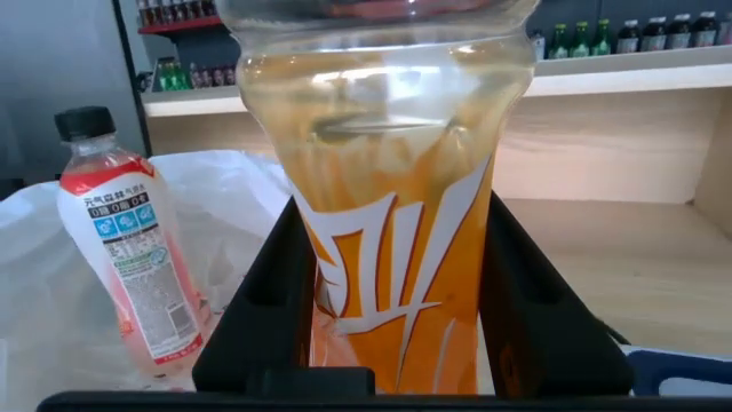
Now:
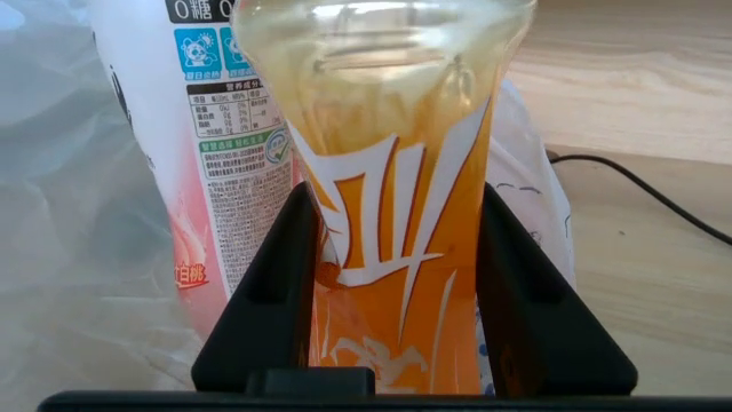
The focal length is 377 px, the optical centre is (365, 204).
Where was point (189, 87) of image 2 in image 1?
[103, 241]
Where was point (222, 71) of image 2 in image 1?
[118, 232]
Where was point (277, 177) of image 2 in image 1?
[162, 271]
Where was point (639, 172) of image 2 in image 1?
hidden
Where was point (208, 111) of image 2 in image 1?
[115, 249]
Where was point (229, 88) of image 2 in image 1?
[123, 238]
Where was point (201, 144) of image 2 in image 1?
[115, 263]
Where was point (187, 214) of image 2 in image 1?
[116, 296]
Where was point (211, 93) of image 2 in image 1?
[115, 242]
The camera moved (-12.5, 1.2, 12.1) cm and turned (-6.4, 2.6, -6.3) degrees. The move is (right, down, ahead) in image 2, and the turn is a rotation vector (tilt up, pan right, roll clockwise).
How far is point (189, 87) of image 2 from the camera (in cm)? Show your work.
In image 1: (103, 241)
Lens distortion: small
Without the rotation = (103, 241) rotated by (6.4, -2.6, 6.3) degrees = (77, 169)
Parallax in x = 77 - 189 = -112 px
Pixels from centre = 77 - 365 = -288 px
Depth = (focal length * move right - pixels from centre * move ahead) / parallax = (377 * (-12.5) - (-288) * 12.1) / (-112) = (-4712.5 - (-3484.8)) / (-112) = -1227.7 / (-112) = 11.0 cm
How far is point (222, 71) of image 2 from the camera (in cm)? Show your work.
In image 1: (118, 232)
Lens distortion: small
Without the rotation = (118, 232) rotated by (6.4, -2.6, 6.3) degrees = (93, 161)
Parallax in x = 93 - 222 = -129 px
Pixels from centre = 93 - 365 = -272 px
Depth = (focal length * move right - pixels from centre * move ahead) / parallax = (377 * (-12.5) - (-272) * 12.1) / (-129) = (-4712.5 - (-3291.2)) / (-129) = -1421.3 / (-129) = 11.0 cm
